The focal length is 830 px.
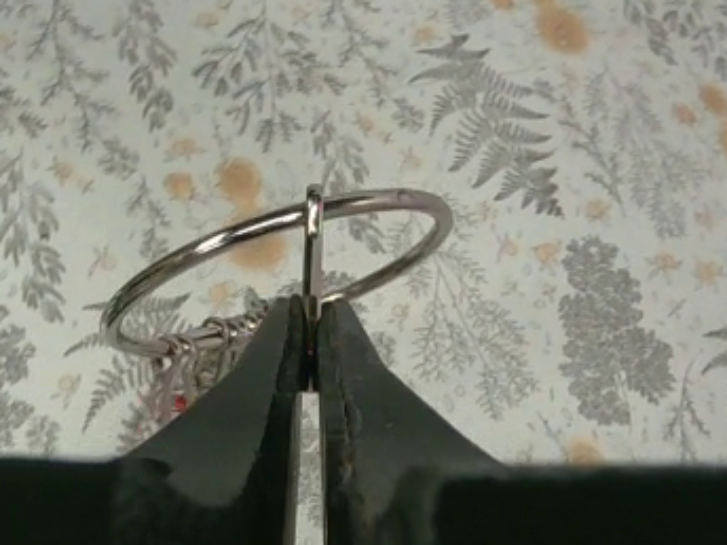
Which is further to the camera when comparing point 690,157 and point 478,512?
point 690,157

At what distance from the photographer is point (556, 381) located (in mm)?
549

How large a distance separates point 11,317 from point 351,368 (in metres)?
0.395

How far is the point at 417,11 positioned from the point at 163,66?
0.199 metres

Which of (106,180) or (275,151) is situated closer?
(106,180)

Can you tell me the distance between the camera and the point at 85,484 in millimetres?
34

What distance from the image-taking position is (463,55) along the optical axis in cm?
61.1

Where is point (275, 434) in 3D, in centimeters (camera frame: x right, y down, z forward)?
(-0.9, 1.7, 8.9)

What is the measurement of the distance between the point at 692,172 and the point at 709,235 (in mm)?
52

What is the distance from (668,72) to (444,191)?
0.797ft

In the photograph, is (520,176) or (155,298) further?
(520,176)

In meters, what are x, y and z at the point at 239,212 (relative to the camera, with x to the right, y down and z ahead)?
(-0.078, -0.038, 0.515)

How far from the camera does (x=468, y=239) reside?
22.11 inches

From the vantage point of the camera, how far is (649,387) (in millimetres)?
570

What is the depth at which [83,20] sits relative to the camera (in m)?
0.521

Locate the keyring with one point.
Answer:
[271, 233]

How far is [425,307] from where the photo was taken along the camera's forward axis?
1.756 feet

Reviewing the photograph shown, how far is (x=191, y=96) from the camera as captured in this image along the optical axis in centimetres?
52.9
